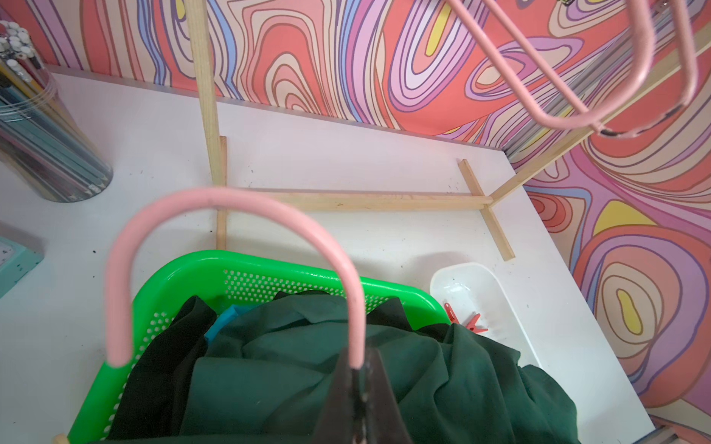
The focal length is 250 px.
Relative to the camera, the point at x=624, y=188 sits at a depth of 61.2 cm.
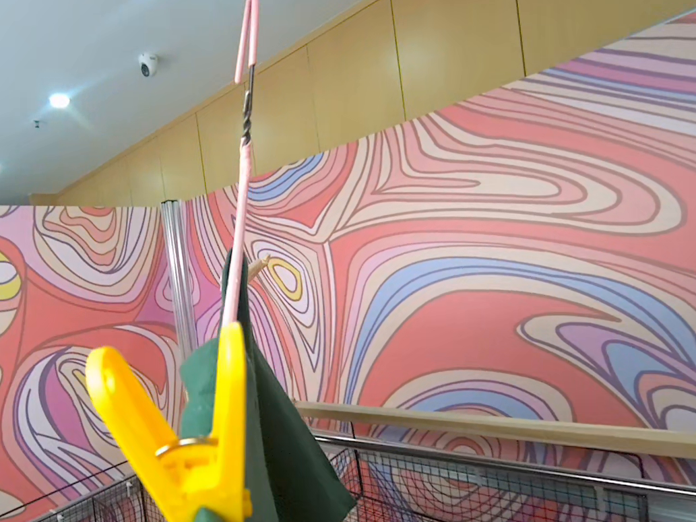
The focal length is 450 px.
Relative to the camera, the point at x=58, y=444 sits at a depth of 72.8 cm.
